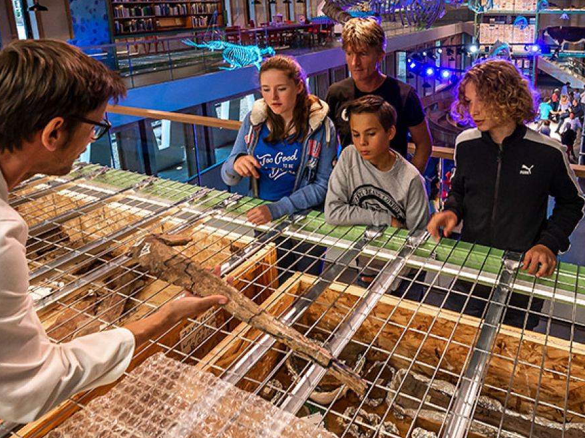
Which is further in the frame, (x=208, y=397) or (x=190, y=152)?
(x=190, y=152)

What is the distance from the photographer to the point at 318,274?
182 centimetres

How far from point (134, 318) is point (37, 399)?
0.61 meters

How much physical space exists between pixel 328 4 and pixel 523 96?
731 cm

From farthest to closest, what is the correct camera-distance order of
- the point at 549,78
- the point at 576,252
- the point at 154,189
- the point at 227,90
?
the point at 549,78 → the point at 227,90 → the point at 576,252 → the point at 154,189

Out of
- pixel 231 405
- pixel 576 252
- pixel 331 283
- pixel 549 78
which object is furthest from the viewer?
pixel 549 78

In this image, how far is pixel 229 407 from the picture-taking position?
1.03 m

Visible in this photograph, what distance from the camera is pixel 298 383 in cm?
111

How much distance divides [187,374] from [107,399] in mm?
153

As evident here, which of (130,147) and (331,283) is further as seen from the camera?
(130,147)

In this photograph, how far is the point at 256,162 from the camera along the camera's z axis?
2136 mm

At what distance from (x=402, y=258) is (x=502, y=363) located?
396 mm

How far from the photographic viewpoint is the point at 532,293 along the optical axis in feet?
4.47

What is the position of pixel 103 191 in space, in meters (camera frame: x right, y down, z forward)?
(-0.72, -0.11, 2.15)

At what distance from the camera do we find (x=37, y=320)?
0.88m

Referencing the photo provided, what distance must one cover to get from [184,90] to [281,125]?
8126 mm

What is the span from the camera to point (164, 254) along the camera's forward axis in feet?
4.67

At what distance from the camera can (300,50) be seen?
1388 centimetres

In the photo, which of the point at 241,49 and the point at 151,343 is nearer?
the point at 151,343

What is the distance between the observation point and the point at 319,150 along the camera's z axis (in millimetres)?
2215

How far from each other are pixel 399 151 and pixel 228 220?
921mm

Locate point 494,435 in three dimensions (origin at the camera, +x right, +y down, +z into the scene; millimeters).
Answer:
(489, 523, 1325)

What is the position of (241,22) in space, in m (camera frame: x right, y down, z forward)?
(-1.65, -6.48, 18.39)
